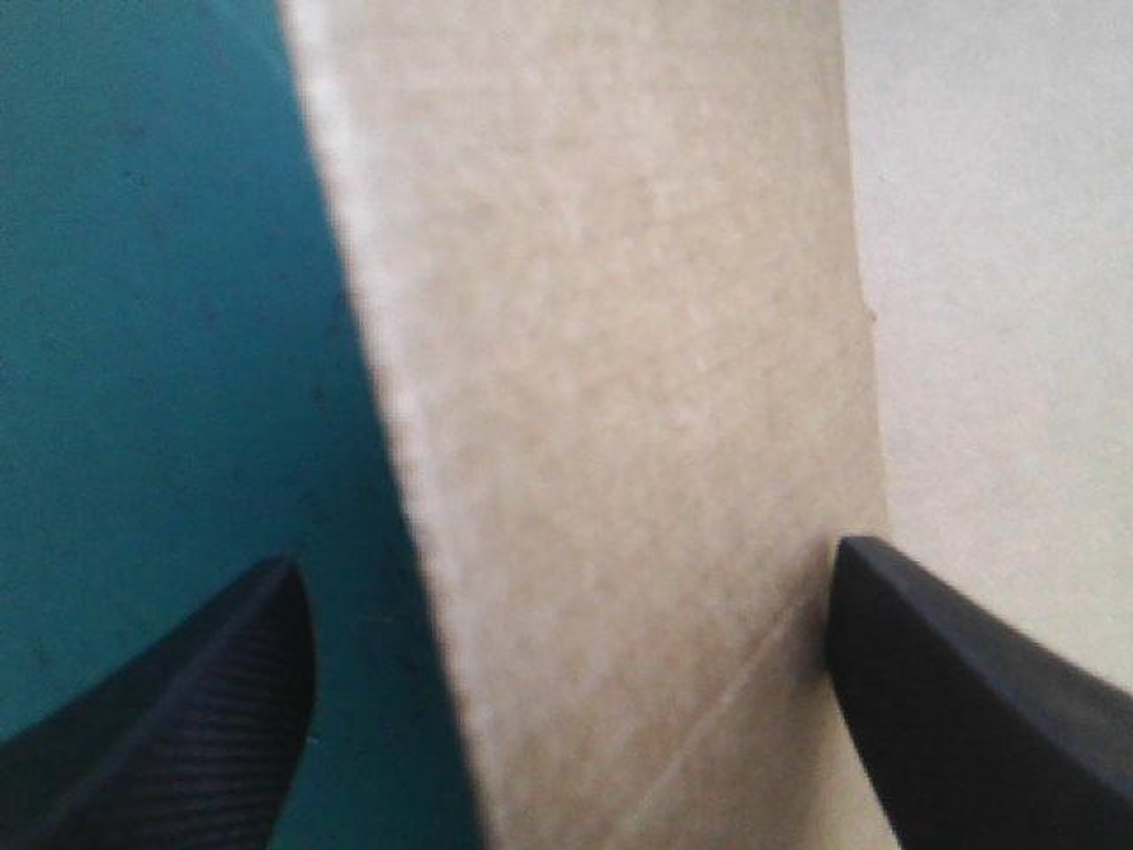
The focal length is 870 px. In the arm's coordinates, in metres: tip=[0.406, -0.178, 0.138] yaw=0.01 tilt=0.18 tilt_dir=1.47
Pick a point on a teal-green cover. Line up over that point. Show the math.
Teal-green cover: at (142, 264)
Going straight down, the gripper lands at: (570, 611)
Offset right in the image ≈ -0.080 m
Offset up in the image ≈ 0.047 m
Image right, in the arm's axes = (cos(yaw), sin(yaw)) = (cos(0.01), sin(0.01)) = (1.000, 0.010)
Image up, in the arm's axes = (-sin(yaw), cos(yaw)) = (-0.010, 1.000)
Move = offset right × image right + offset up × image up = -0.080 × (1.000, 0.010) + 0.047 × (-0.010, 1.000) = (-0.080, 0.046) m
New position = tip + move = (0.406, -0.178) + (-0.080, 0.046) = (0.326, -0.132) m
Length of the move = √((-0.080)² + 0.046²) = 0.092 m
Lined up to begin with (within 0.02 m)? 0.092 ≥ 0.02, so no
